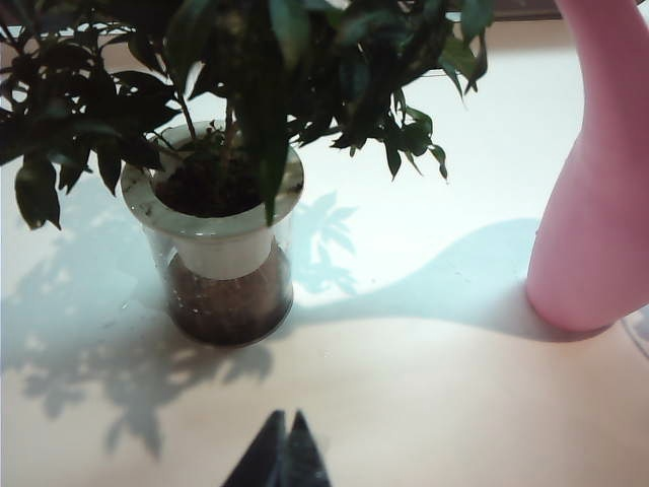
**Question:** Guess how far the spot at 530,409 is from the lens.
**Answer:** 35.4 cm

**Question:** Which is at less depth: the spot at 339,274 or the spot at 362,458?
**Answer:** the spot at 362,458

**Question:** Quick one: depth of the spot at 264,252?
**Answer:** 31.7 cm

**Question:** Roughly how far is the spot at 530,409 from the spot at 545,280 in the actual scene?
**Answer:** 10.2 cm

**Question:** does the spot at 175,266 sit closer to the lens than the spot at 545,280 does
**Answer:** yes

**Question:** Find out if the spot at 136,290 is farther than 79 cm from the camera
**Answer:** no

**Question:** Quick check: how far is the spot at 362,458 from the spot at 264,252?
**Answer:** 15.8 cm

